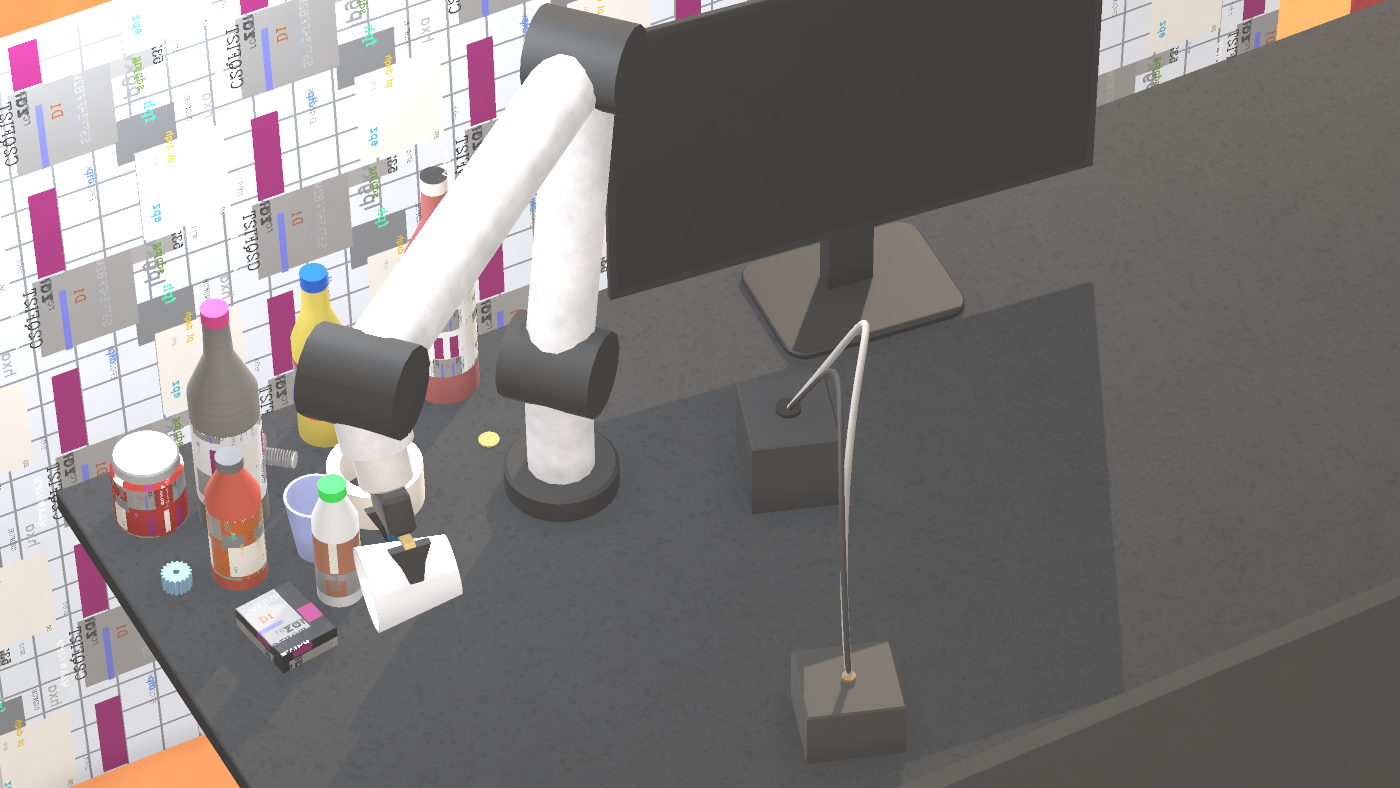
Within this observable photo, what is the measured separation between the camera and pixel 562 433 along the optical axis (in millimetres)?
5361

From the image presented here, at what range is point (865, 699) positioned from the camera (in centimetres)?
512.8

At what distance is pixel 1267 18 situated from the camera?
6.50 metres

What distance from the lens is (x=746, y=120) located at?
17.856ft

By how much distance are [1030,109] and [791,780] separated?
893 mm

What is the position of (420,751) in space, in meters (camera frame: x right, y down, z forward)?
(-0.289, 0.369, 5.176)

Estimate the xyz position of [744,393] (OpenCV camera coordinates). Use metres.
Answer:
(0.048, -0.001, 5.422)

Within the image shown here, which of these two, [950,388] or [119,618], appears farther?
[119,618]

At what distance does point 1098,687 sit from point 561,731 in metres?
0.56

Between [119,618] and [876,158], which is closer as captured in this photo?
[876,158]

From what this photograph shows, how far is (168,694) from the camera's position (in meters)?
6.25

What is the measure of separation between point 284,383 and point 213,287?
0.20m

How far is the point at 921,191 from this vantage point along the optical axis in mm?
5618

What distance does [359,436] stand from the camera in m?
4.92

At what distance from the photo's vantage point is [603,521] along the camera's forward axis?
17.785 feet

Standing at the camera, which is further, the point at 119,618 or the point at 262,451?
the point at 119,618

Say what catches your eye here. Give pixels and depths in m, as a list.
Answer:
- coin [488,439]: 5.514 m
- cup [395,587]: 4.973 m

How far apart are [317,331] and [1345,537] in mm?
1193
